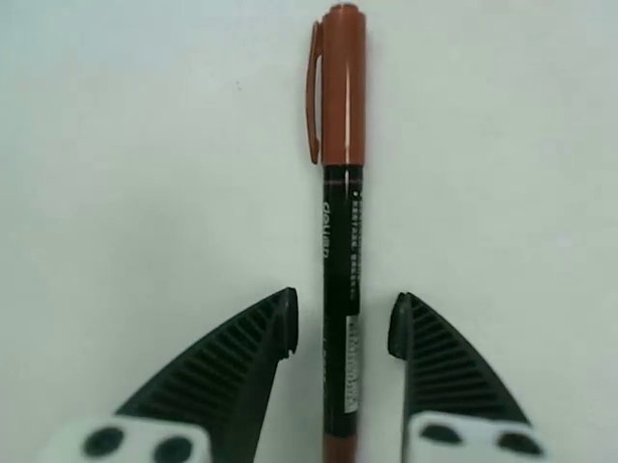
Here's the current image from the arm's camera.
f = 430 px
What's the as-the-crow-flies distance from the surface at (109, 76) to the pen at pixel (343, 145) in inches? Just the number.
Answer: 3.6
Which of the pen at pixel (343, 145) or the surface at (433, 339) is the shorter distance from the camera?
Answer: surface at (433, 339)
Say the depth of the surface at (317, 151). Report lengths in inches. Just the number.
Answer: 5.6
In this picture, how far from the camera is the surface at (96, 367) in inches? Just the number.
Answer: 6.7
distance from camera to the surface at (302, 258) in inches? Just the number.
Answer: 5.8
Could you estimate how far the surface at (424, 285) is from the camera in inches? Just the number.
Answer: 5.5
